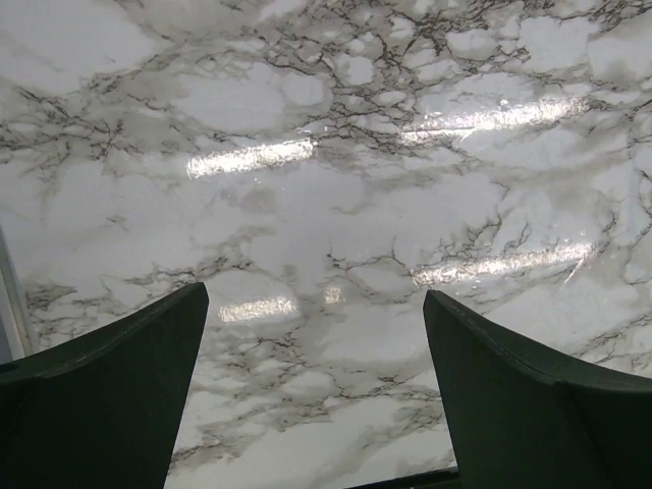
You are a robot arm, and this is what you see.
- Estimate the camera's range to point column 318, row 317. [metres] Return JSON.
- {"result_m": 0.336}
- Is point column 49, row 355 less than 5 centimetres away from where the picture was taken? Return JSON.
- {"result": false}
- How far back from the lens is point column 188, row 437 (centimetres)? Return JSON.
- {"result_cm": 34.6}
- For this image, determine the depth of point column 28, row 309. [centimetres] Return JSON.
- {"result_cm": 31.6}
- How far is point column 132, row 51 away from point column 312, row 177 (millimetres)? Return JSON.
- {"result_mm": 160}
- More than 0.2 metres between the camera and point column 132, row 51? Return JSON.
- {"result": true}
